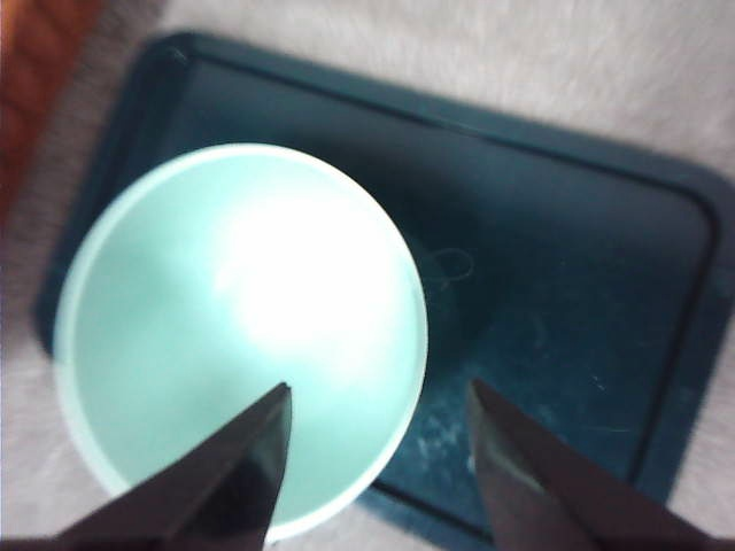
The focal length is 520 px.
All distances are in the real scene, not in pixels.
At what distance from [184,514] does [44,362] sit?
21.3 cm

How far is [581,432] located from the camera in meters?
0.19

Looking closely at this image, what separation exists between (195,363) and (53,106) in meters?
0.15

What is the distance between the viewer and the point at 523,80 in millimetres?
209

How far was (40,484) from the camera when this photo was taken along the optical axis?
0.23 meters

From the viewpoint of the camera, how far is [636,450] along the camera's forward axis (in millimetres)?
181

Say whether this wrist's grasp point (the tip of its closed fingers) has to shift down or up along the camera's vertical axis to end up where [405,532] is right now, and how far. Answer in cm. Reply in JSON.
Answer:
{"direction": "down", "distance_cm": 6.9}

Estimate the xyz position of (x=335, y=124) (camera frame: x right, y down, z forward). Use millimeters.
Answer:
(-17, -64, 221)

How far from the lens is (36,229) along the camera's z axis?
0.25 metres

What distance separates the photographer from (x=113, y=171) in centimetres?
24.1

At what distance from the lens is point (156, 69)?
0.793 ft

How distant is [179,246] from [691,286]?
0.19 meters

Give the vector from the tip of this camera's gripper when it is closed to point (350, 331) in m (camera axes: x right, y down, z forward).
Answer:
(-0.011, -0.007, 0.081)

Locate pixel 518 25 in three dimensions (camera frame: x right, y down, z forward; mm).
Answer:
(58, -101, 213)

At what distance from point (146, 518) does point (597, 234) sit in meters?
0.17

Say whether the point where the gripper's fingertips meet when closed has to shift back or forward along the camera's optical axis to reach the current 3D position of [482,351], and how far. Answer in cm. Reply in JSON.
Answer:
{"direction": "forward", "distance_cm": 7.4}

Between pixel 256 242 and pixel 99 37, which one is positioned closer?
pixel 256 242

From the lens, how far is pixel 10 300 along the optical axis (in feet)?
0.82

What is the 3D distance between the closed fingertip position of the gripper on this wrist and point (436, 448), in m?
0.09

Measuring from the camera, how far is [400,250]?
0.15 m

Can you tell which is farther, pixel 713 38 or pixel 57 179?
pixel 57 179

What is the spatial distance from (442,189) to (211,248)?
0.311ft

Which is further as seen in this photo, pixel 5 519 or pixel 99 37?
pixel 99 37

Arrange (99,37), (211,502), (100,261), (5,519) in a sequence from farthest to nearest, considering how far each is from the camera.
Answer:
(99,37) → (5,519) → (100,261) → (211,502)

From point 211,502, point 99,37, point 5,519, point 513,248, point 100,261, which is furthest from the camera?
point 99,37

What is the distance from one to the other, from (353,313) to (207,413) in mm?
68

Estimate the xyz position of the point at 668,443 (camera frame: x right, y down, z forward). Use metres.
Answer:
(0.100, 0.058, 0.178)
